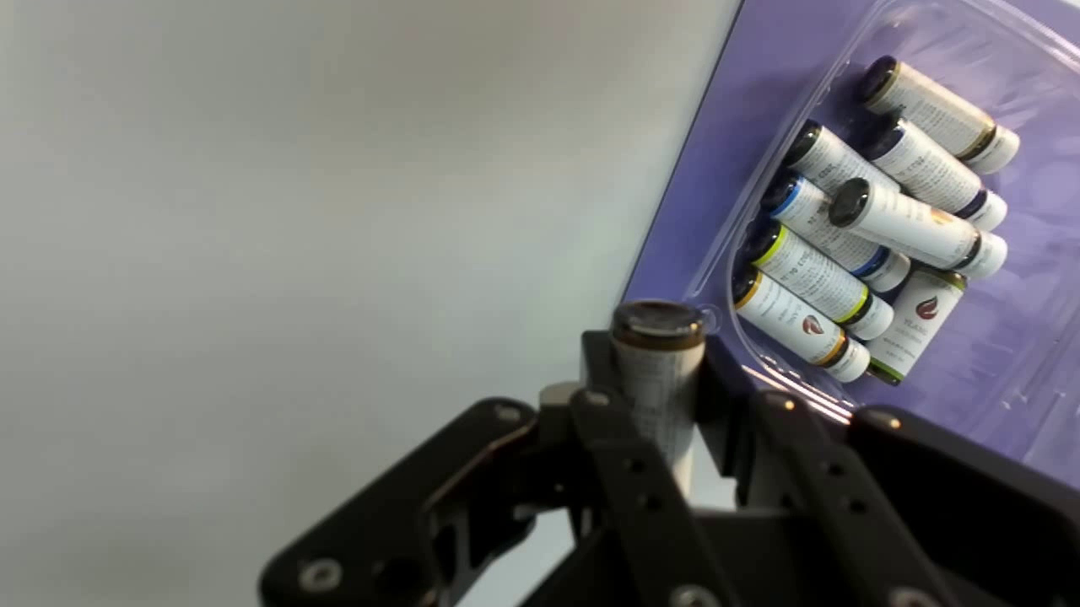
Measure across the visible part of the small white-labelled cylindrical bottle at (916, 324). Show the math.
Actual span ≈ 2.1 cm
Edge pixels: (896, 311), (933, 336)
Span in the image = √((933 - 896)² + (336 - 311)²) = 45 px
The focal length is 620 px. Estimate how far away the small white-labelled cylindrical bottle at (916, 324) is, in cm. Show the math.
Depth = focal length × actual span / span in the image = 620 × 2.1 / 45 = 28.9 cm
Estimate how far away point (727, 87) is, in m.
0.31
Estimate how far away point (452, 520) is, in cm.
10.0
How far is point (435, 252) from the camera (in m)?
0.32
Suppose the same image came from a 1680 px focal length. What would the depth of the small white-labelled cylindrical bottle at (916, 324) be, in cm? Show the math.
Depth = focal length × actual span / span in the image = 1680 × 2.1 / 45 = 78.4 cm
